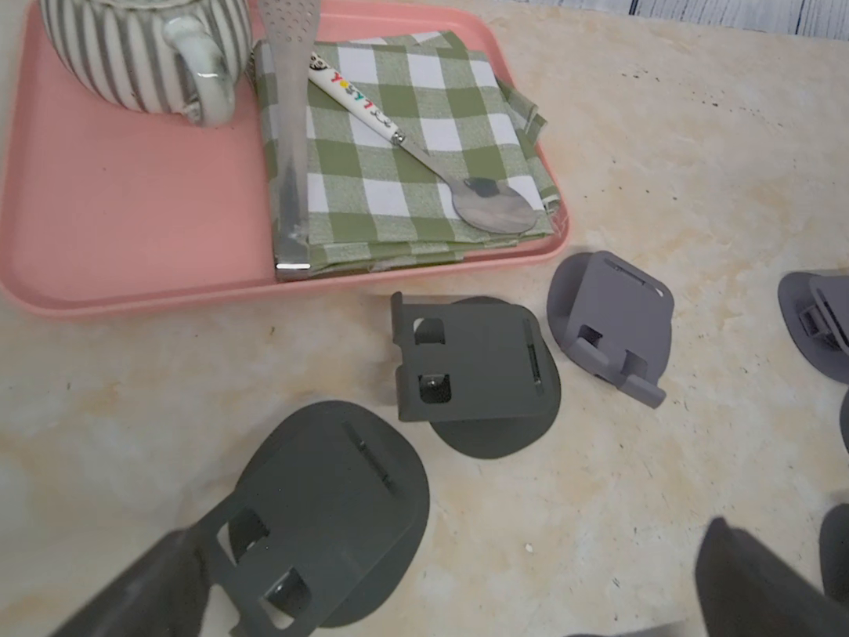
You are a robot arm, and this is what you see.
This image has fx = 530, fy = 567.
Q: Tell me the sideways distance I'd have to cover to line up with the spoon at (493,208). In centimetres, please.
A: 3.2 centimetres to the right
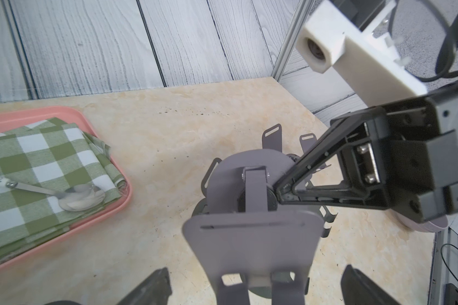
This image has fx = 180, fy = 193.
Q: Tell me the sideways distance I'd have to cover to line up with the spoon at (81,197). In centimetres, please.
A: 21.8 centimetres to the left
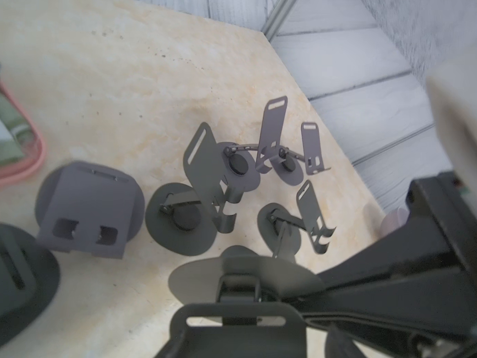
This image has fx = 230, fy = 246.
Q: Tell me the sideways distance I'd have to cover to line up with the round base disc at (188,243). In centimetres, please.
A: 7.0 centimetres to the left
